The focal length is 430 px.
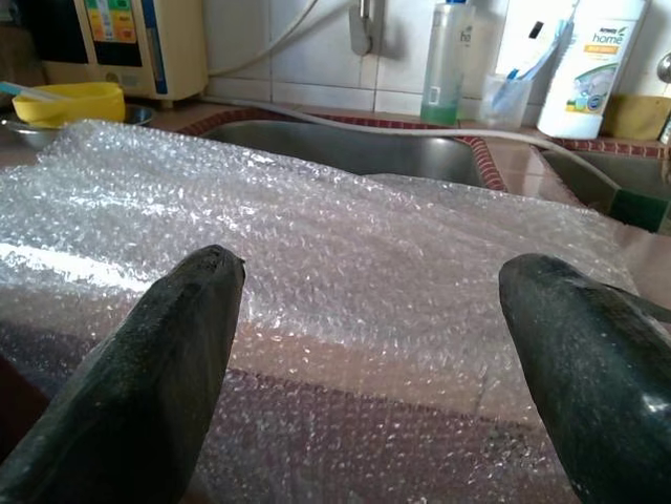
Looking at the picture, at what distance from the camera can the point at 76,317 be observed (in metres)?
0.290

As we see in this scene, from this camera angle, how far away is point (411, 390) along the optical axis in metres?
0.244

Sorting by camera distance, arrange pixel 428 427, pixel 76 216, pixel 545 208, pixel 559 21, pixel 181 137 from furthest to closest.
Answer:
pixel 559 21 > pixel 181 137 > pixel 545 208 > pixel 76 216 > pixel 428 427

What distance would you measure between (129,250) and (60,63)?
55.4 centimetres

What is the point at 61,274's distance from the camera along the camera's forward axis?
26.9cm

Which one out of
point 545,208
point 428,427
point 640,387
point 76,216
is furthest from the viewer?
point 545,208

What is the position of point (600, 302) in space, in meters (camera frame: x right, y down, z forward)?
(0.044, 0.010, 0.070)

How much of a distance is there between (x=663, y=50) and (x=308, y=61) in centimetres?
56.2

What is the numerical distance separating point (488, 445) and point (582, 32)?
0.597 metres

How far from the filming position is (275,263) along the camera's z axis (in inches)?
10.46

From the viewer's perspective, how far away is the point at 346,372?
252mm

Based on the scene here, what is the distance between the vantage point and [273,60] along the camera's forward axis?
0.751 metres

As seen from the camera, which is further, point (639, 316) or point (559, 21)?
point (559, 21)

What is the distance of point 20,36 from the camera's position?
1.976 feet

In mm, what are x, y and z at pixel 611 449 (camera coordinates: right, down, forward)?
(40, 30, 61)

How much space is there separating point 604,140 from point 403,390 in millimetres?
617

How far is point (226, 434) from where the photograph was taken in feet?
1.158

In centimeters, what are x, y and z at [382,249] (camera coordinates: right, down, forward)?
(3.0, 0.3, 27.5)

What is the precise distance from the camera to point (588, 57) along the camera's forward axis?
1.953 ft

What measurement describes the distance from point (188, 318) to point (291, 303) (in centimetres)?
18.2

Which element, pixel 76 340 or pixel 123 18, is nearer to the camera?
pixel 76 340

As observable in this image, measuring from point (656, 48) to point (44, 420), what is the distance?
855 millimetres

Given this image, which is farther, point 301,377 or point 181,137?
point 181,137
